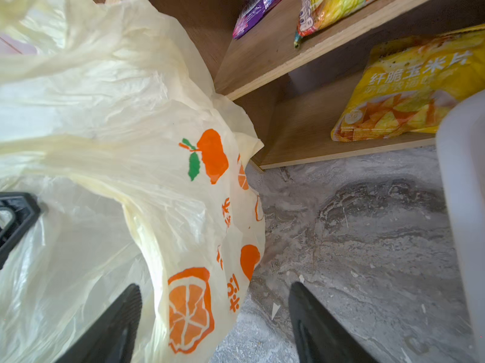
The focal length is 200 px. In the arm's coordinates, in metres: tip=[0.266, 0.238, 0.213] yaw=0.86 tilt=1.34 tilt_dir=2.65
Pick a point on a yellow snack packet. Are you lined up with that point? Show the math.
Yellow snack packet: at (422, 73)
Going straight down, the gripper lands at: (353, 345)
Error right in the image ≈ 0.187 m
Error up in the image ≈ 0.204 m
Image right, in the arm's axes = (cos(yaw), sin(yaw)) = (cos(0.86), sin(0.86)) = (0.652, 0.758)
Image up, in the arm's axes = (-sin(yaw), cos(yaw)) = (-0.758, 0.652)
Move = error right · image right + error up · image up = 0.187 · (0.652, 0.758) + 0.204 · (-0.758, 0.652) = (-0.033, 0.275) m
Target = tip + move = (0.266, 0.238) + (-0.033, 0.275) = (0.233, 0.513) m
Length of the move = √((-0.033)² + 0.275²) = 0.277 m
Lined up (within 0.02 m)? 0.277 ≥ 0.02, so no
